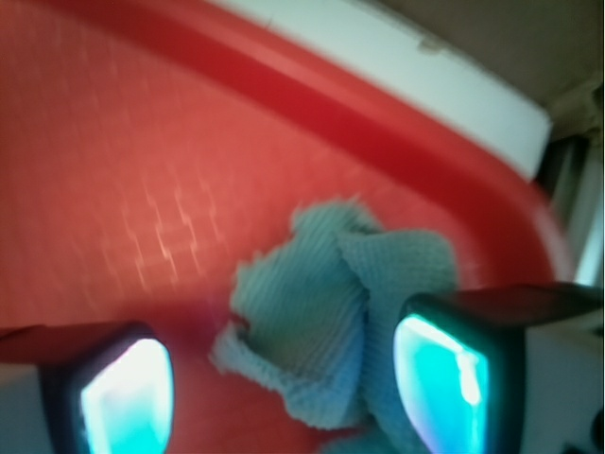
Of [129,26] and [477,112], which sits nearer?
[129,26]

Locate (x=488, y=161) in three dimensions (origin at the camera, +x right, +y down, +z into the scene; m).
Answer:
(0.057, -0.020, 0.085)

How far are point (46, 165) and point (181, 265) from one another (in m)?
0.051

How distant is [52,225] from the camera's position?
0.089 meters

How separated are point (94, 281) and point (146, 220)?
0.023 metres

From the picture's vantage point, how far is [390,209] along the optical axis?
10.1cm

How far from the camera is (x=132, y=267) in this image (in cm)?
9.1

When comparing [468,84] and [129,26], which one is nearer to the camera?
[129,26]

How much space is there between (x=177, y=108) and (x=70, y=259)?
0.056 metres

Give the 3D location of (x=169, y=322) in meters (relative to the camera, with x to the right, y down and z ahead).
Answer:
(-0.035, 0.027, 0.091)

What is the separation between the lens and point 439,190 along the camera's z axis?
96 mm

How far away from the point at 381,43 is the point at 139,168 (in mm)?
95

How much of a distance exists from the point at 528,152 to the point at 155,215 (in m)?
0.139

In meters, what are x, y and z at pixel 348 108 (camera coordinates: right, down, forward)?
(0.017, -0.033, 0.084)

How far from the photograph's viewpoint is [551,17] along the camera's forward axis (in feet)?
0.275

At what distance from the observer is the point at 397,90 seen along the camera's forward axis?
110 mm

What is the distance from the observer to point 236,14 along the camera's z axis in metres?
0.080

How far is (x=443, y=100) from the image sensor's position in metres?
0.112

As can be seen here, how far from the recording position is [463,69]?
0.114 metres
